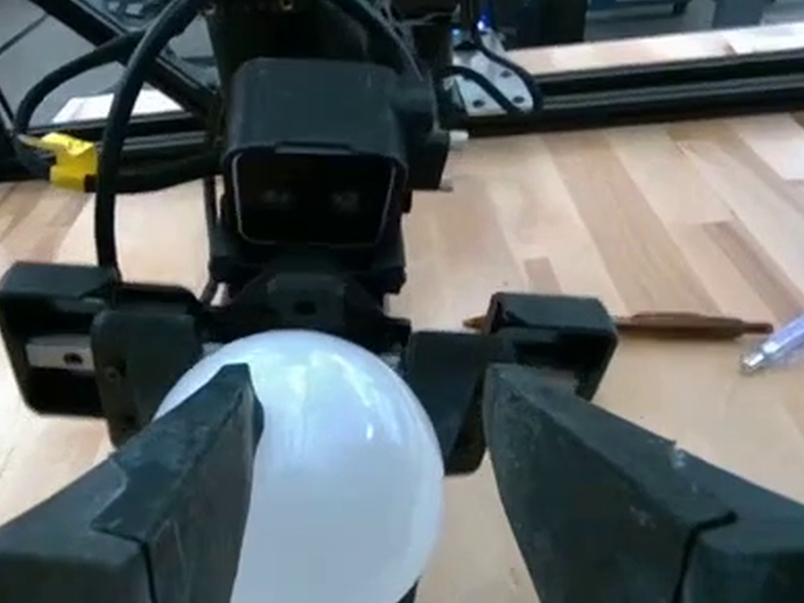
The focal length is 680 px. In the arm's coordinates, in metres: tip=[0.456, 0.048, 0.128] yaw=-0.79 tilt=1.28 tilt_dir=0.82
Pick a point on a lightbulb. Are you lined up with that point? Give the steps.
Lightbulb: at (342, 523)
Going straight down, the gripper lands at: (385, 456)
Gap right in the image: about -0.008 m
Gap up in the image: about -0.009 m
Image right, in the arm's axes = (cos(yaw), sin(yaw)) = (cos(-0.79), sin(-0.79)) = (0.704, -0.710)
Image up, in the arm's axes = (-sin(yaw), cos(yaw)) = (0.710, 0.704)
Move = gap right * image right + gap up * image up = -0.008 * (0.704, -0.710) + (-0.009) * (0.710, 0.704) = (-0.012, -0.001) m
Goal = tip + move = (0.456, 0.048) + (-0.012, -0.001) = (0.444, 0.047) m
Length of the move = sqrt((-0.012)^2 + (-0.001)^2) = 0.012 m
Lined up (within 0.02 m)? 0.012 < 0.02, so yes
